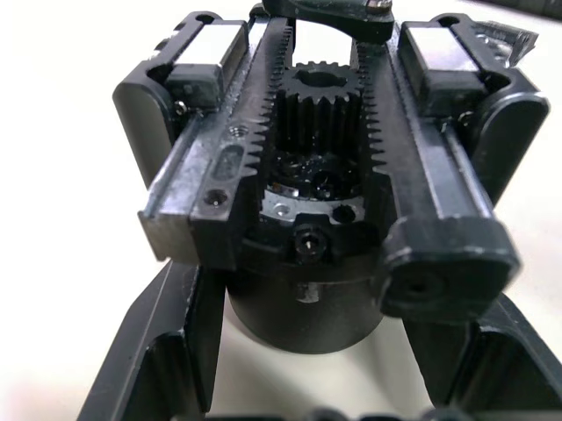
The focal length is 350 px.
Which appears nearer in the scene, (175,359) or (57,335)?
(175,359)

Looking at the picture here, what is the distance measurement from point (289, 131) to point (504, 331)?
0.052 m

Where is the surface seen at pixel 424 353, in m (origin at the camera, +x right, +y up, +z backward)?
(0.031, -0.032, -0.075)

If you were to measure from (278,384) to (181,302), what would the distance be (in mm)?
40

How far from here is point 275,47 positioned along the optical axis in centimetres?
6.9

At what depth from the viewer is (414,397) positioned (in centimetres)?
8.4

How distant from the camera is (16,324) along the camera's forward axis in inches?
3.68

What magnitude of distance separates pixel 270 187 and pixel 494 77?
4.1cm

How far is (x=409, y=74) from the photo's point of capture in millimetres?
61

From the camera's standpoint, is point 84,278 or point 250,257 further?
point 84,278

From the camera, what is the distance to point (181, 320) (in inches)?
2.37

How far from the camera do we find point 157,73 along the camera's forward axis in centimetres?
5.8

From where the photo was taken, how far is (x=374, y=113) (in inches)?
2.25

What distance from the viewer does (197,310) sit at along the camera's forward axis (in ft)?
0.210

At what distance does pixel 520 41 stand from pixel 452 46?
0.755ft

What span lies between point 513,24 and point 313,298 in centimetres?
34.3

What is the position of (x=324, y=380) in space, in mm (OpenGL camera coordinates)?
(11, -43, -86)

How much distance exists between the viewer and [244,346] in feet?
0.296

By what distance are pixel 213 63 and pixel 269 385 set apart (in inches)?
2.95

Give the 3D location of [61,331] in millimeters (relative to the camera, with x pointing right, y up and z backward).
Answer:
(-59, -34, -92)

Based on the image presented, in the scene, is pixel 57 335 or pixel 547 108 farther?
pixel 57 335
